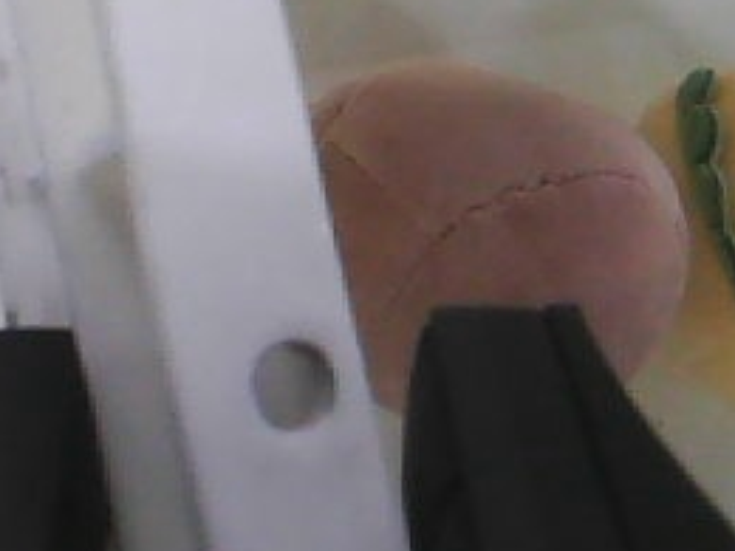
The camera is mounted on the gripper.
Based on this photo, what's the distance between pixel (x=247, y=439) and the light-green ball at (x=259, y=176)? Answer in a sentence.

I can't see the light-green ball here.

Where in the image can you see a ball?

(x=501, y=207)

